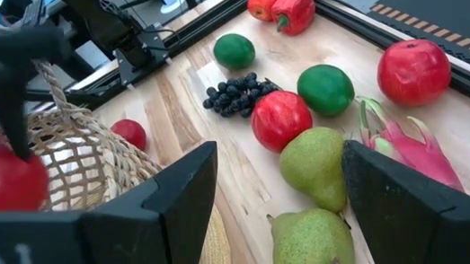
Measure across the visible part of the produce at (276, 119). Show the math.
Real size ≈ 7.8 cm
Opposite edges: (255, 137), (302, 99)
Size in the image = sqrt((302 - 255)^2 + (137 - 99)^2) = 60 px
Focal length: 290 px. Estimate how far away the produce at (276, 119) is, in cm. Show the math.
Depth = focal length * real size / size in the image = 290 * 7.8 / 60 = 37.7 cm
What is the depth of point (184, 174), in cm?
7.7
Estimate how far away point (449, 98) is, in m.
0.366
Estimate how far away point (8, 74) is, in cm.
21.0
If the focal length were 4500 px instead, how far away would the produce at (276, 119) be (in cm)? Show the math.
Depth = focal length * real size / size in the image = 4500 * 7.8 / 60 = 585.0 cm
